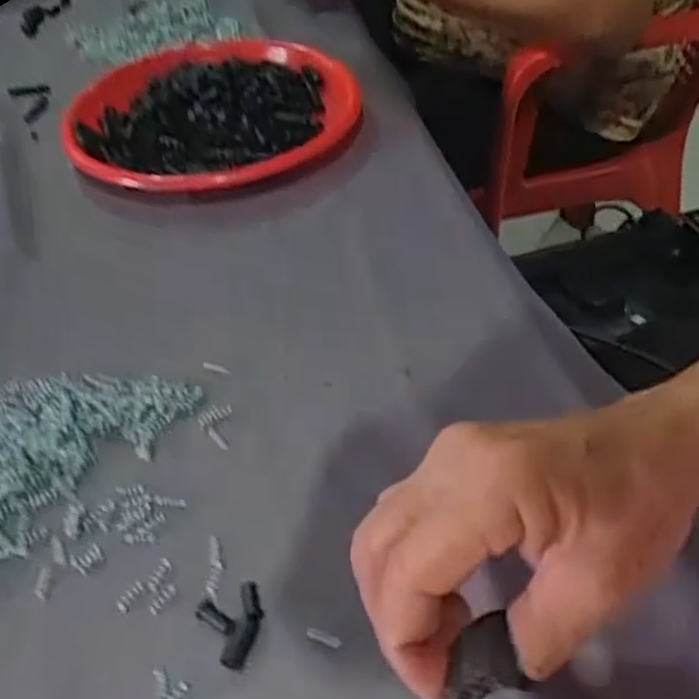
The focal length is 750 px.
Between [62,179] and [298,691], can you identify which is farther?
[62,179]

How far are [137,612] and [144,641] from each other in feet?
0.045

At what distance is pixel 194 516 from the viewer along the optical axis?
33.8 centimetres

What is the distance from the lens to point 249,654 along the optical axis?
0.295 m

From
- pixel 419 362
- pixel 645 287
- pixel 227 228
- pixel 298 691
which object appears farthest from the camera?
pixel 645 287

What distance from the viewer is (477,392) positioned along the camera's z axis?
388mm

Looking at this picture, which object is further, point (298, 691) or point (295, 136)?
point (295, 136)

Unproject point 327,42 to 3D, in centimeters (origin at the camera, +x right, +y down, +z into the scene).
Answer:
(-2.3, -32.0, 77.8)

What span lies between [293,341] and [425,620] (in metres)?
0.242

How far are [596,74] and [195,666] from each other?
2.175ft

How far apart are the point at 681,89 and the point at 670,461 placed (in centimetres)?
73.3

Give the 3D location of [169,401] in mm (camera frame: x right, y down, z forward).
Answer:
(-93, 27, 385)

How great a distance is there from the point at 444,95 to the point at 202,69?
0.293 m

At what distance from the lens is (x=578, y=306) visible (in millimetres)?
591

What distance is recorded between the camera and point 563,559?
0.214 metres

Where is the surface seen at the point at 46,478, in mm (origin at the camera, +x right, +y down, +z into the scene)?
(-144, 61, 355)

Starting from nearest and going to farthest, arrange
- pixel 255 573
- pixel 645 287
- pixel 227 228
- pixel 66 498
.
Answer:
1. pixel 255 573
2. pixel 66 498
3. pixel 227 228
4. pixel 645 287

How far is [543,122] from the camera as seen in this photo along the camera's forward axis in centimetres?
77.0

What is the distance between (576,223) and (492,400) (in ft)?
1.831

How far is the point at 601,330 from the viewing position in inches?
23.29

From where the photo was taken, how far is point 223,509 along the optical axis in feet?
1.109

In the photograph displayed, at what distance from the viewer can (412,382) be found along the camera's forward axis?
1.287ft

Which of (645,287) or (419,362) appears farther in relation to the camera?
(645,287)
